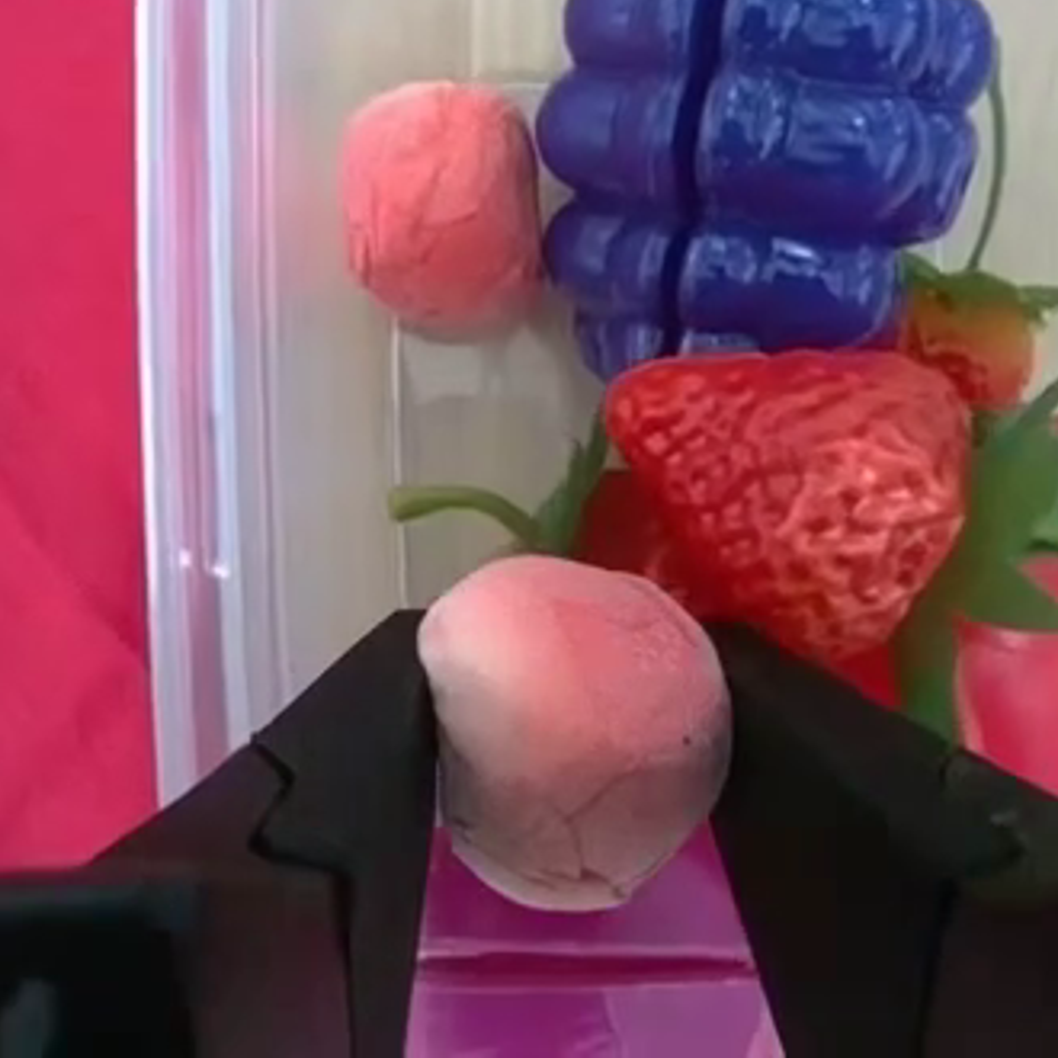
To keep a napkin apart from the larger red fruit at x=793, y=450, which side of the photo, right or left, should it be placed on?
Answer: left
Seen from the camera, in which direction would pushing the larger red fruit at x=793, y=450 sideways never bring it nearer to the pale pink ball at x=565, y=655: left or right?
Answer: right
